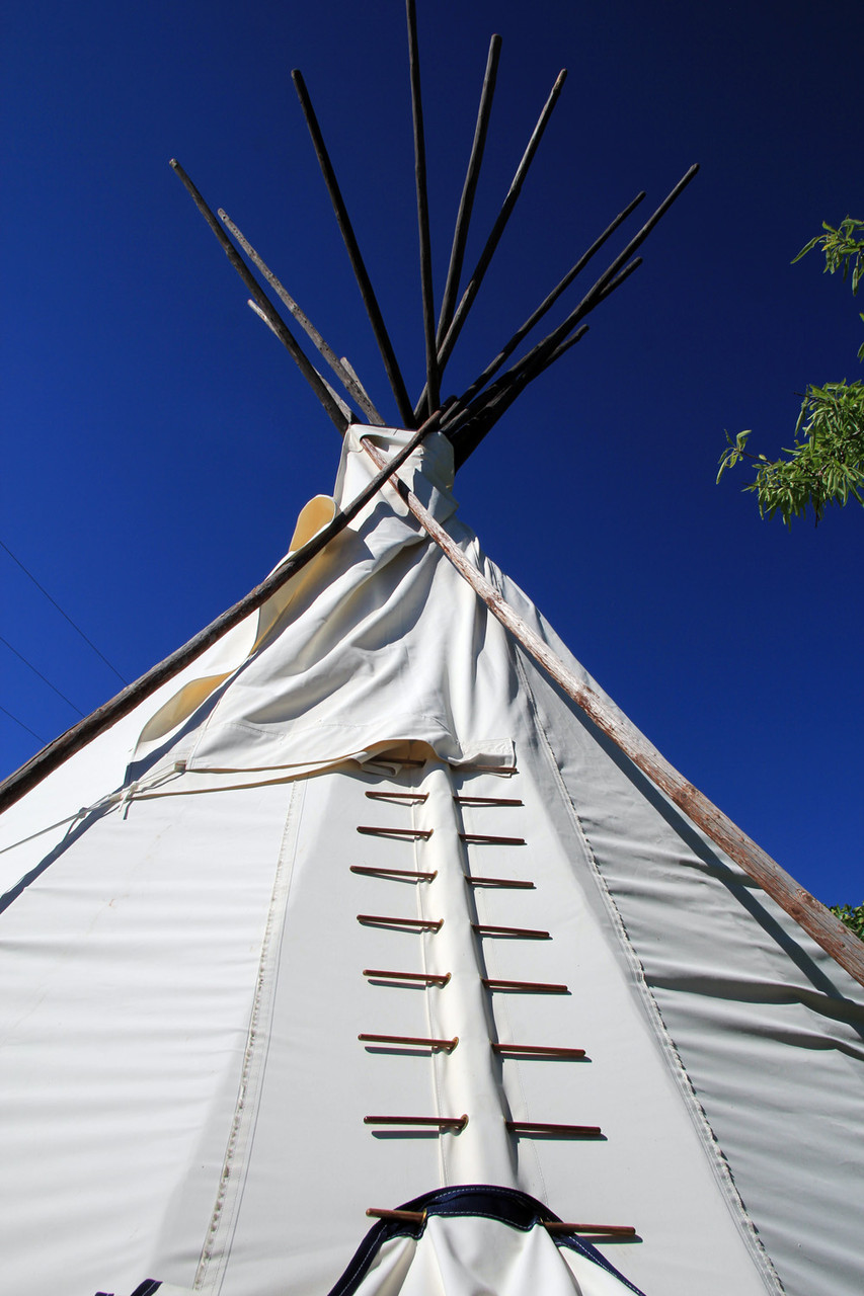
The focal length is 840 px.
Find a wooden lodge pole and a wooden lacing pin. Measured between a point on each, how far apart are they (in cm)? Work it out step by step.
Wooden lodge pole: pixel (356, 254), depth: about 294.0 cm
Wooden lacing pin: pixel (545, 1222), depth: about 105.0 cm
Difference across the image: about 214.4 cm
Depth difference = 294.0 - 105.0 = 189.0 cm
Total distance = sqrt(difference across the image^2 + depth difference^2) = sqrt(214.4^2 + 189.0^2) = 285.8 cm
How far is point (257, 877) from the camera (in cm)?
153.7
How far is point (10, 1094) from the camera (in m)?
1.16
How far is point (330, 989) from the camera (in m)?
1.34
